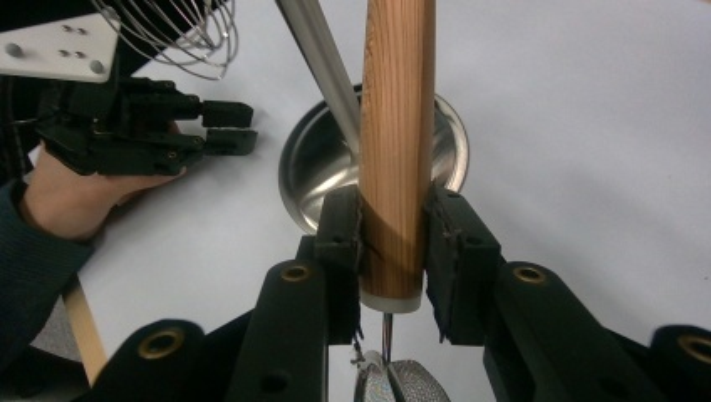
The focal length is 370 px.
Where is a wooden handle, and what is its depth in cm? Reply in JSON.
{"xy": [398, 151], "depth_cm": 9.6}
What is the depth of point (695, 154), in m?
0.22
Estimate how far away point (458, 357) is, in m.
0.21
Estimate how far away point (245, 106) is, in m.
0.32
